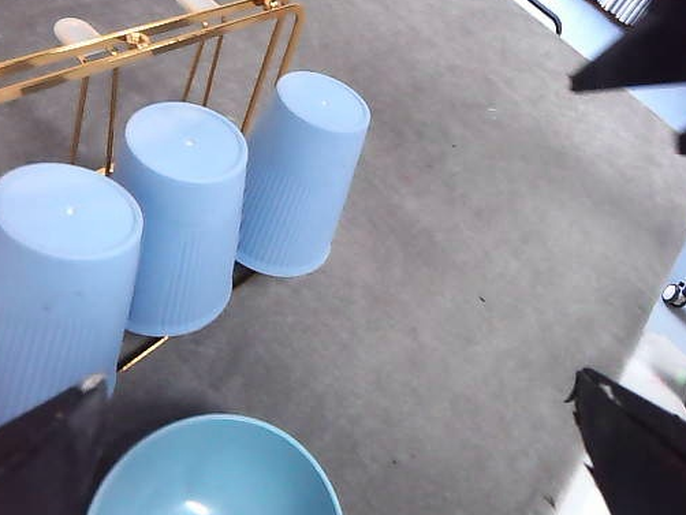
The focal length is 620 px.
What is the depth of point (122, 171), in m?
0.28
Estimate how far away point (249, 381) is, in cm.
39.4
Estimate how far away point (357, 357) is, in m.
0.43
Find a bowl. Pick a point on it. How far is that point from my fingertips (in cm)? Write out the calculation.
Where the fingertips would meet: pixel (347, 391), depth ≈ 12.3 cm
Bowl: pixel (217, 491), depth ≈ 32.9 cm
Ahead = object depth - fingertip depth = 32.9 - 12.3 = 20.6 cm
Right of the fingertips ≈ -6.7 cm
Down from the fingertips ≈ 10.2 cm
Total distance = √(ahead² + right² + down²) = √(20.6² + (-6.7)² + 10.2²) = 23.9 cm
